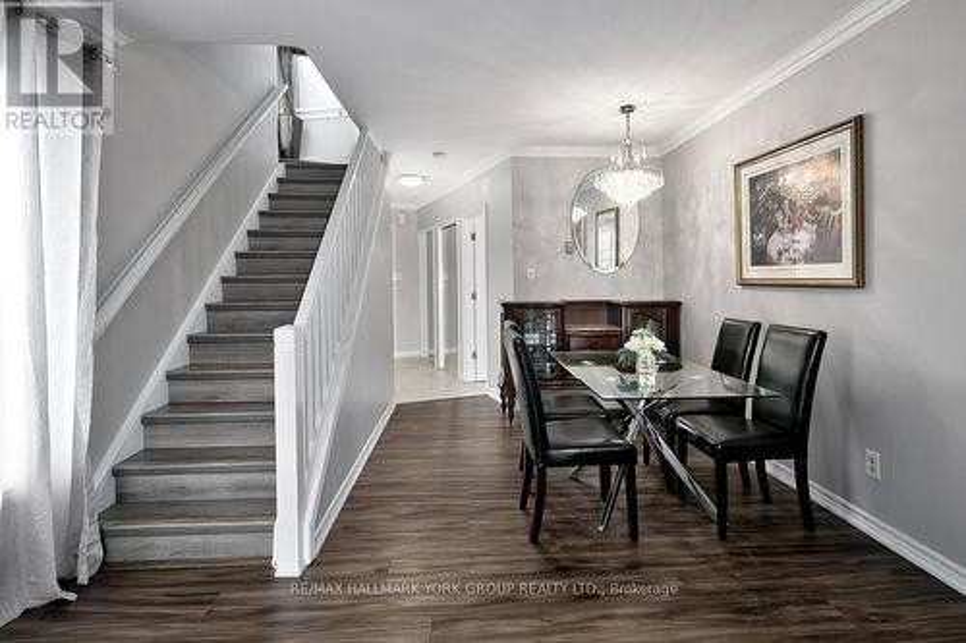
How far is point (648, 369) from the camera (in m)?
3.15
